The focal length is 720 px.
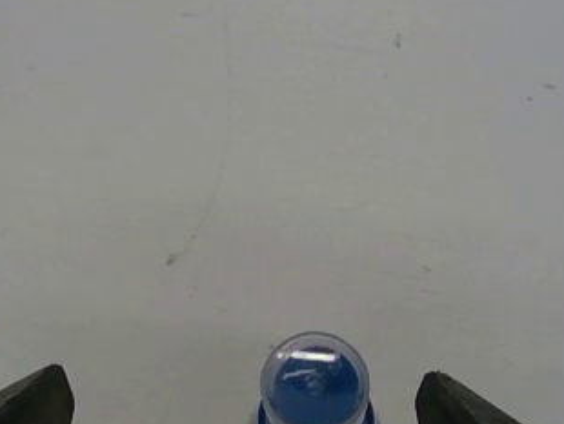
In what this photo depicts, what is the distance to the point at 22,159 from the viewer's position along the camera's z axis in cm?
28.5

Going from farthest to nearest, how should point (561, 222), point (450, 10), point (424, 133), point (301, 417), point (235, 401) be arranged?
point (450, 10) → point (424, 133) → point (561, 222) → point (235, 401) → point (301, 417)

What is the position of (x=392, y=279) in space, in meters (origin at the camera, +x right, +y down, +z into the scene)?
(0.039, 0.024, 0.255)

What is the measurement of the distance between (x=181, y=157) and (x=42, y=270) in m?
0.068

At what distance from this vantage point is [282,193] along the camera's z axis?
27.4 cm

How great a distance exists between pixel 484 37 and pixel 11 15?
0.665ft

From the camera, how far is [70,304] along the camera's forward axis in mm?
254

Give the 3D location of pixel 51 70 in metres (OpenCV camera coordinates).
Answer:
(-0.096, -0.059, 0.307)

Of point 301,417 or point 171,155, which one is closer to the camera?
point 301,417

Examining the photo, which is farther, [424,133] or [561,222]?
[424,133]

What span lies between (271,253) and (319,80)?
80 mm

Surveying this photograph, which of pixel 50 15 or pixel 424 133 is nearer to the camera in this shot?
pixel 424 133

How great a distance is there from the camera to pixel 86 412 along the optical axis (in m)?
0.235

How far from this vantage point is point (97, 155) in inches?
11.21

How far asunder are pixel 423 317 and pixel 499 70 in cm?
11.3

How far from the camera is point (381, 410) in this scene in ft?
0.761

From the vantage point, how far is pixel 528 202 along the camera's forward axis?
0.882ft

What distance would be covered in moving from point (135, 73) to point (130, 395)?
0.137 metres

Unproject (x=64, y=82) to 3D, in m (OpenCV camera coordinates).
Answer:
(-0.090, -0.053, 0.303)

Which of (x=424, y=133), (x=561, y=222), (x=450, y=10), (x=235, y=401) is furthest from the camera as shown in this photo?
(x=450, y=10)

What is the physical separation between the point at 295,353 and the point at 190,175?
0.174 m

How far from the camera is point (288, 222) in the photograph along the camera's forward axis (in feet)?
0.878

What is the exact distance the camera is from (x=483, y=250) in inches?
10.22
